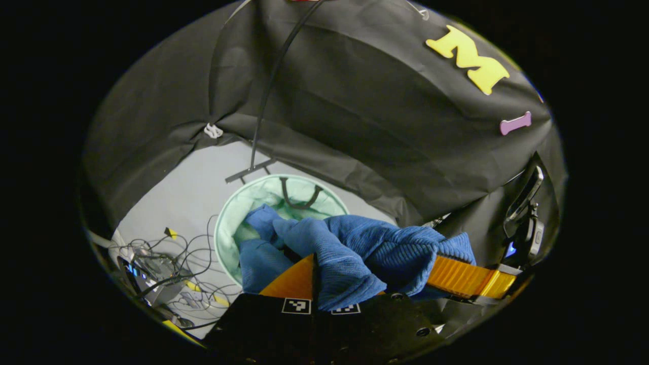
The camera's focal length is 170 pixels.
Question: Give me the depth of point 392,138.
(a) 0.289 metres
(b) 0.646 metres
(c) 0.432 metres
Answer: (b)

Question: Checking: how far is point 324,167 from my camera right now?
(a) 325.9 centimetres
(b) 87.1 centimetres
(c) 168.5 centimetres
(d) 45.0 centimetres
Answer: (b)

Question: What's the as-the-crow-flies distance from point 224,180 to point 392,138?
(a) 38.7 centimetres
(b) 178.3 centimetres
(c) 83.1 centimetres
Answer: (c)

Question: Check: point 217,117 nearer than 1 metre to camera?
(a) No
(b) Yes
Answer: (b)

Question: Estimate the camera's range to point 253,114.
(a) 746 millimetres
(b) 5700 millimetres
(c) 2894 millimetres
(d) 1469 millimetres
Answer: (a)

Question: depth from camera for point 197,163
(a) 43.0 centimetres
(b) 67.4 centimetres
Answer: (b)

